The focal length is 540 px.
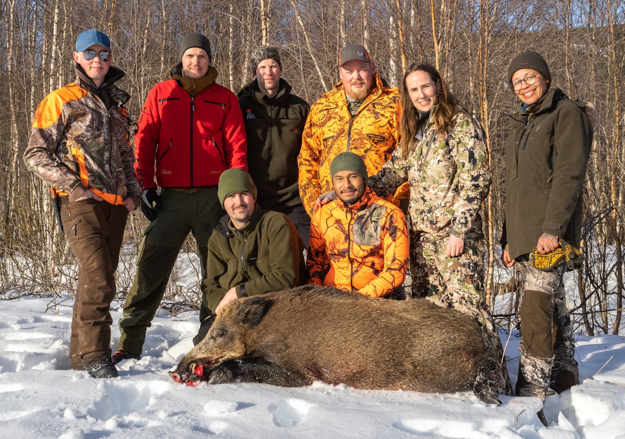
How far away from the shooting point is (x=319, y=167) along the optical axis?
4.98m

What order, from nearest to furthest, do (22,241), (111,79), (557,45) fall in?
1. (111,79)
2. (22,241)
3. (557,45)

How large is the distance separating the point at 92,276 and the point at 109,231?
0.40 meters

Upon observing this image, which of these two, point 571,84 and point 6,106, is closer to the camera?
point 571,84

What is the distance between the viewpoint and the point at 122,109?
14.4ft

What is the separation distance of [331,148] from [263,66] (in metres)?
1.08

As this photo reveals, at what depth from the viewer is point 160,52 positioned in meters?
13.7

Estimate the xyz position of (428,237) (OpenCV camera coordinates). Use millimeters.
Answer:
(889, 140, 4141)

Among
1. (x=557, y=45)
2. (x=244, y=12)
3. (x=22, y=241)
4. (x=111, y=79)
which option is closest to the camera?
(x=111, y=79)

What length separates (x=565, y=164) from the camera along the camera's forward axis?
3.45 meters

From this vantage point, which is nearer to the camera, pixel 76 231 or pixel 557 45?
pixel 76 231

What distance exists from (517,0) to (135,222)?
23.6ft

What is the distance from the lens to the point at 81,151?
13.2 feet

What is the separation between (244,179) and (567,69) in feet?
22.2

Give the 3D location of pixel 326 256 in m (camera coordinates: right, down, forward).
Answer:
(0.12, 0.30, 4.42)

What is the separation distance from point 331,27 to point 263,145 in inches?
195

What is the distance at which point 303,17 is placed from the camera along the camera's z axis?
420 inches

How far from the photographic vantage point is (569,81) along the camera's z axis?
840cm

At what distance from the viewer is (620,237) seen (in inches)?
268

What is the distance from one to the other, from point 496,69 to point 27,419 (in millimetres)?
11141

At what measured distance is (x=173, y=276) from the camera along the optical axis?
24.1ft

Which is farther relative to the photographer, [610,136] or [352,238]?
[610,136]

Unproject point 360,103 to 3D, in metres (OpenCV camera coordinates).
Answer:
(0.43, -1.04, 4.82)
